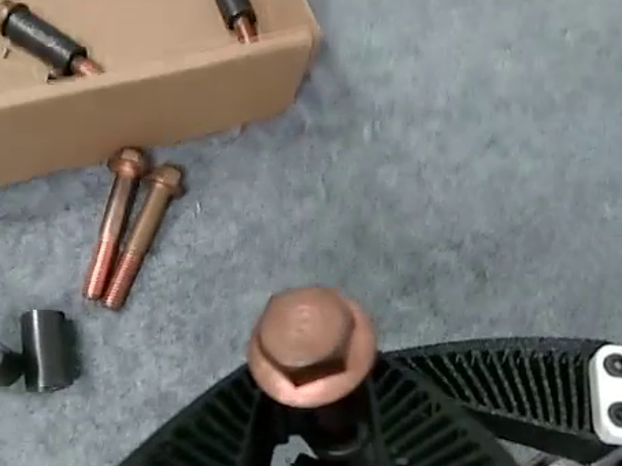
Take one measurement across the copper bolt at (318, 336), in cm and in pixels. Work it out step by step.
Actual size ~ 2.2 cm
Edges: (280, 402), (343, 296)
Apparent size = sqrt((343 - 280)**2 + (402 - 296)**2) = 123 px
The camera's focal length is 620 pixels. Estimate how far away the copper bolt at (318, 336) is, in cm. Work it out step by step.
Distance = focal length * actual size / apparent size = 620 * 2.2 / 123 = 11.1 cm
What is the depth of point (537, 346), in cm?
14.2
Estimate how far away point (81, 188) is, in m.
0.308
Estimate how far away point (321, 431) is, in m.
0.125
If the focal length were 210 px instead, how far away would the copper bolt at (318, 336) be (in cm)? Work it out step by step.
Distance = focal length * actual size / apparent size = 210 * 2.2 / 123 = 3.8 cm
